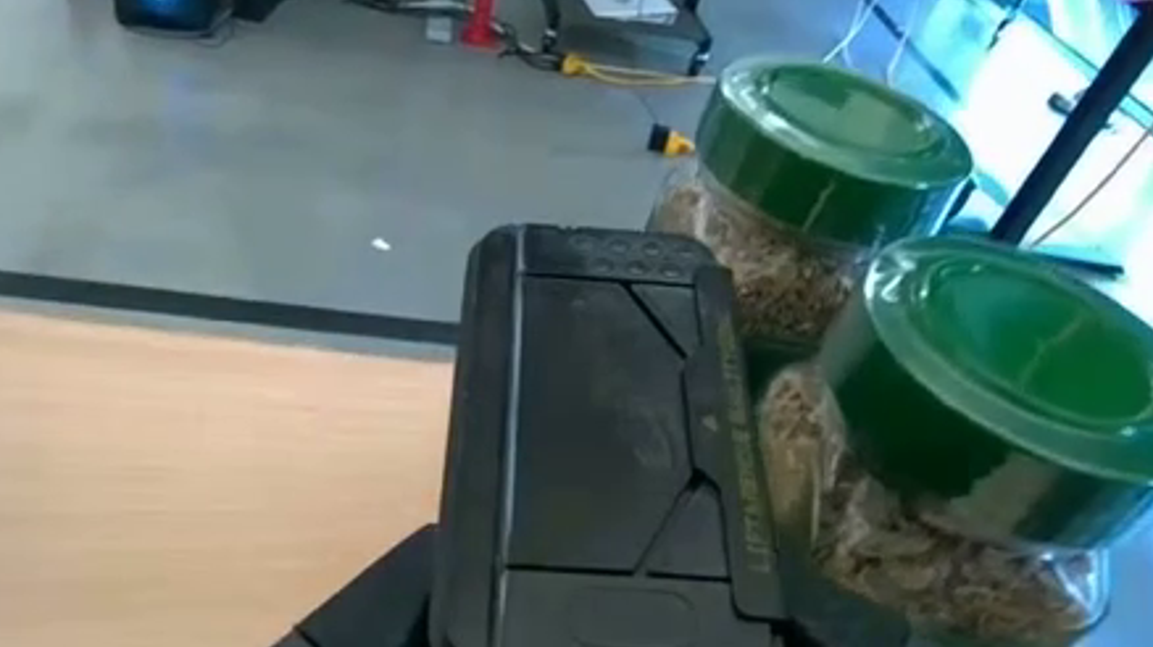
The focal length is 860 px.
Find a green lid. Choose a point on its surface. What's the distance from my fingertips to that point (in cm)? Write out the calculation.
Where the fingertips would meet: pixel (583, 558), depth ≈ 10.9 cm
Green lid: pixel (825, 148), depth ≈ 13.3 cm
Ahead = object depth - fingertip depth = 13.3 - 10.9 = 2.4 cm
Right of the fingertips ≈ 4.0 cm
Down from the fingertips ≈ -6.0 cm
Straight-line distance = sqrt(ahead^2 + right^2 + down^2) = sqrt(2.4^2 + 4.0^2 + (-6.0)^2) = 7.6 cm
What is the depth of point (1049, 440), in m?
0.10
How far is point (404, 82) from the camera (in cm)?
241.5
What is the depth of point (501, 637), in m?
0.07
